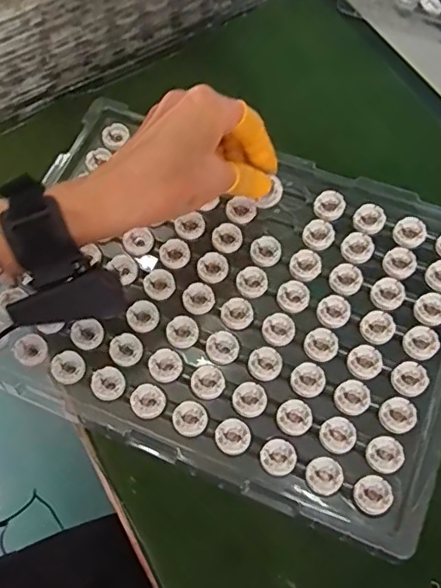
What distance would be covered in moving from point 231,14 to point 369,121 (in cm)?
16.7

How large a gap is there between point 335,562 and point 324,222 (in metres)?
0.241

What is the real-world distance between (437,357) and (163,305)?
0.196 meters

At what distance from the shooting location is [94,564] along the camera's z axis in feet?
1.426

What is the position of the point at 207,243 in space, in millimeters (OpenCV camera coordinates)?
(-10, -38, 431)

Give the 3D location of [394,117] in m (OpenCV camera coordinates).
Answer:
(0.153, -0.154, 0.507)

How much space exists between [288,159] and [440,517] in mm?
286

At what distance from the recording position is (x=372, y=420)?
370 mm

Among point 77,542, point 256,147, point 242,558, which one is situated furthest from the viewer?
point 77,542

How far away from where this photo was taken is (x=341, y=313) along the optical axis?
40.4 cm

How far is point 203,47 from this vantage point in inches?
21.00

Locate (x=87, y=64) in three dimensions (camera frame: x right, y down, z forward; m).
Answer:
(-0.116, -0.198, 0.495)

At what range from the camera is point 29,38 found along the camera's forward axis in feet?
1.466

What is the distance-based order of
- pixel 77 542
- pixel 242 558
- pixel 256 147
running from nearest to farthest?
1. pixel 242 558
2. pixel 256 147
3. pixel 77 542

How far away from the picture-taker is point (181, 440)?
0.366 m

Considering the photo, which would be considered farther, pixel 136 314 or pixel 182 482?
pixel 136 314

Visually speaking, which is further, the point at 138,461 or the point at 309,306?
the point at 309,306

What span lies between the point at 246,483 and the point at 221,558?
4.9 centimetres

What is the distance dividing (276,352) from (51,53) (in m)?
0.308

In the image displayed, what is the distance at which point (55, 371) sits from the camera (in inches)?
15.20

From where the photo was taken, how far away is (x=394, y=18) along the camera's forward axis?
1.787 ft

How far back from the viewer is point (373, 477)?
352 mm

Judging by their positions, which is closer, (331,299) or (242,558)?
(242,558)
